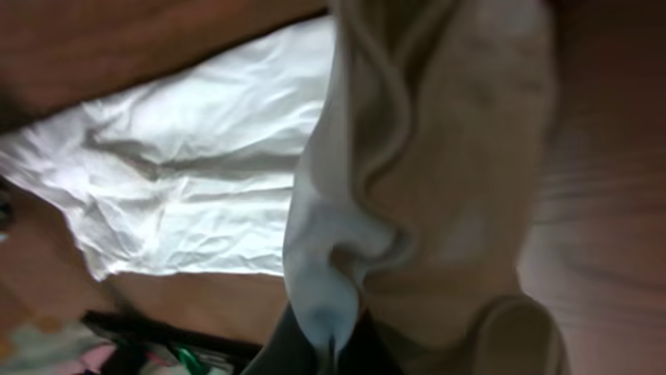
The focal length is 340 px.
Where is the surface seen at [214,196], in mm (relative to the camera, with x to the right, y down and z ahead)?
(-100, 9, 294)

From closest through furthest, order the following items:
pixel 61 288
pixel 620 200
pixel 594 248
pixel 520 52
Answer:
pixel 520 52 → pixel 620 200 → pixel 594 248 → pixel 61 288

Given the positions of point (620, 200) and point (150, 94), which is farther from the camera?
point (150, 94)

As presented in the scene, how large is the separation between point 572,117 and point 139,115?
11.53 inches

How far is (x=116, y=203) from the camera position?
0.352 m

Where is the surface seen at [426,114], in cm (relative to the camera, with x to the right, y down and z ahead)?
(5.0, -3.7, 17.5)

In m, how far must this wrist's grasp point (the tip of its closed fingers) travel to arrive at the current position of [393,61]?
0.126

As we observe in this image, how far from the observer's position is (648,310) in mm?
211

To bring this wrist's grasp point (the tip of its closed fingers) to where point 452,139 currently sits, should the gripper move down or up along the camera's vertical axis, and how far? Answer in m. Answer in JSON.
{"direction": "up", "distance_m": 0.060}

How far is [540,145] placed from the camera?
0.579ft

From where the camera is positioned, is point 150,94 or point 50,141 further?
point 50,141

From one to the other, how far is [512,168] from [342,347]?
0.542 feet

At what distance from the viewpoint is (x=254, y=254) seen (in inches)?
12.92

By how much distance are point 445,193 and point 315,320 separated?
135 millimetres

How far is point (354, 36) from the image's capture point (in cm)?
16.8

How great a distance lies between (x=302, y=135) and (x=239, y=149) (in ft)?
0.192

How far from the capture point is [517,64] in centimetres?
15.7

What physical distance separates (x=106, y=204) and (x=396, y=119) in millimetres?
341

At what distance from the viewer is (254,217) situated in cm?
29.2

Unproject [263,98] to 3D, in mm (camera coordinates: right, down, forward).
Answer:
(-43, -57, 221)

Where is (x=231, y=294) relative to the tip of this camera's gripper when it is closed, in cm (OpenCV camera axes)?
(-12.0, 9.7, 31.5)

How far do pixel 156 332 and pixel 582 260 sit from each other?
25.09 inches

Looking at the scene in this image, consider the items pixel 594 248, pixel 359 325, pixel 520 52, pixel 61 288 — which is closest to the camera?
pixel 359 325

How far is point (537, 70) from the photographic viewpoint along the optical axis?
0.156 metres

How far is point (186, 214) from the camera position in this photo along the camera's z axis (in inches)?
12.81

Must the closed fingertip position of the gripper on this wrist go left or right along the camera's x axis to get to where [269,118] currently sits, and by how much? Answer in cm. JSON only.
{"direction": "left", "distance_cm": 4.1}
